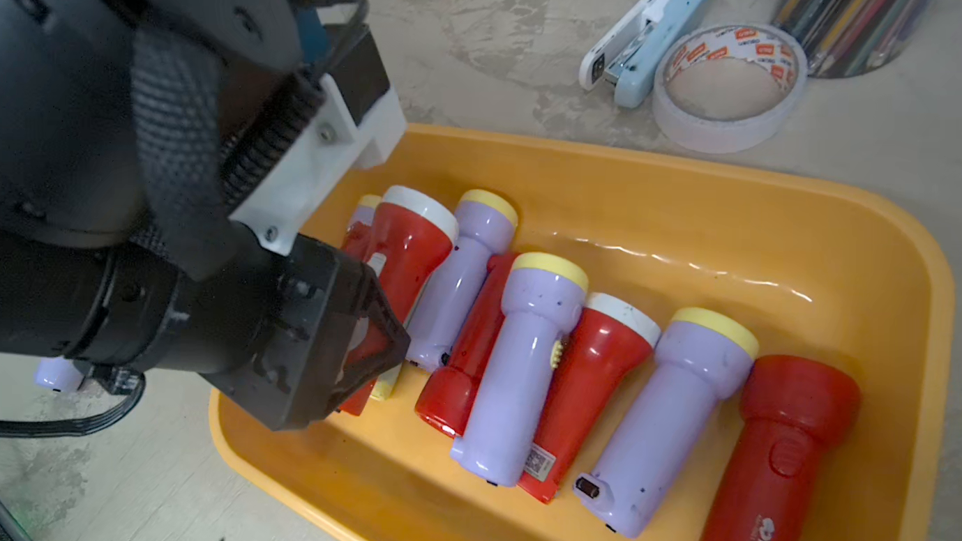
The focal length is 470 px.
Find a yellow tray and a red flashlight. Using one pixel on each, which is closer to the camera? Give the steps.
Yellow tray: pixel (800, 254), depth ~ 26.6 cm
Red flashlight: pixel (451, 385), depth ~ 29.5 cm
Depths: 26.6 < 29.5
Closer: yellow tray
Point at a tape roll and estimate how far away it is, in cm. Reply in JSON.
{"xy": [763, 45], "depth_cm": 33.5}
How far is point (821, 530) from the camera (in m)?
0.232
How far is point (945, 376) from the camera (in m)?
0.193
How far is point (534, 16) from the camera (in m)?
0.437
